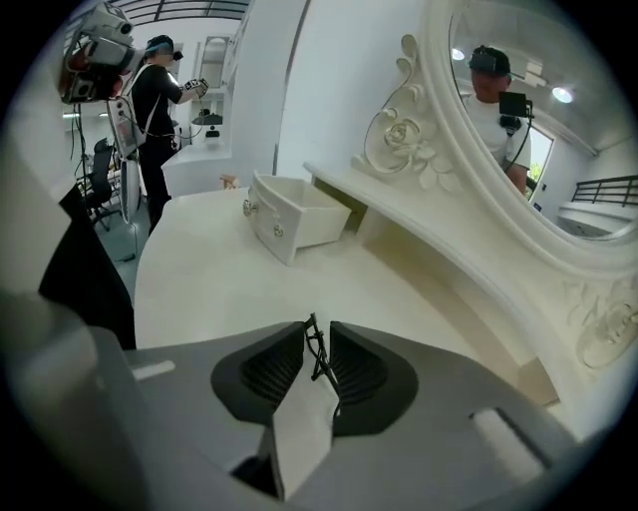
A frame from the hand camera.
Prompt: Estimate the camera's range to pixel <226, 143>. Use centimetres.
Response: It's 106.1 centimetres away.

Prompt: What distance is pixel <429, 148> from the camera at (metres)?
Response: Depth: 0.190 metres.

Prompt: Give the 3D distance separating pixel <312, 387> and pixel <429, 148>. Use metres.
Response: The distance is about 0.364 metres.

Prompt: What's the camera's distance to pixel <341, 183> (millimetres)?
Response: I'd say 228 millimetres.

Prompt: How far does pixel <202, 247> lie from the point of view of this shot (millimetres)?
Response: It's roughly 200 millimetres from the lens.

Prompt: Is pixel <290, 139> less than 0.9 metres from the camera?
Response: yes

